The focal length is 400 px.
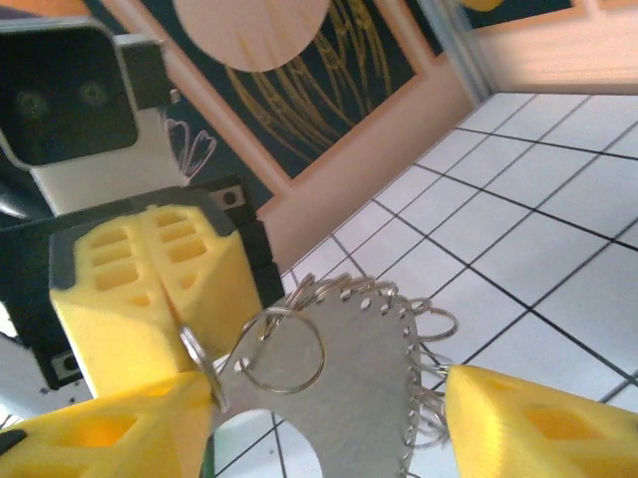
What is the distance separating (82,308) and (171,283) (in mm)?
21

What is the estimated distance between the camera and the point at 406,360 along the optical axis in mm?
126

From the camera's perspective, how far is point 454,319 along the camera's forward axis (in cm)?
41.3

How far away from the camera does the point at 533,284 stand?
0.387 m

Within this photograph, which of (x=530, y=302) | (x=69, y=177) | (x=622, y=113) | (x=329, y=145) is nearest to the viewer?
(x=69, y=177)

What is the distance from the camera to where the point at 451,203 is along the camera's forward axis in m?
0.568

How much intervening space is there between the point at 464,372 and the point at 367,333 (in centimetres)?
4.0

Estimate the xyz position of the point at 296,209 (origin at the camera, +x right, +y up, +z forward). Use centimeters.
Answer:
(-4.2, 6.4, 75.8)

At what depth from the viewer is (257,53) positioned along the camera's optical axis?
0.658m

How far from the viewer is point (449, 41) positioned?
0.711 metres

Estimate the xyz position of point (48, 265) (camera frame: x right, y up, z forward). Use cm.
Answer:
(-9.7, -0.8, 14.1)

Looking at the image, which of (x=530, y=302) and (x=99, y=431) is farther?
(x=530, y=302)

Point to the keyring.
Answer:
(359, 348)

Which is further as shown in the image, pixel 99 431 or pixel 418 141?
pixel 418 141

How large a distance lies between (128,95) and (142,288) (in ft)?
0.265

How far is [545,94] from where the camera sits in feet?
2.001

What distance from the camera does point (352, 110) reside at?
0.726m

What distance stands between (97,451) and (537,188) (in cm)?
52.4
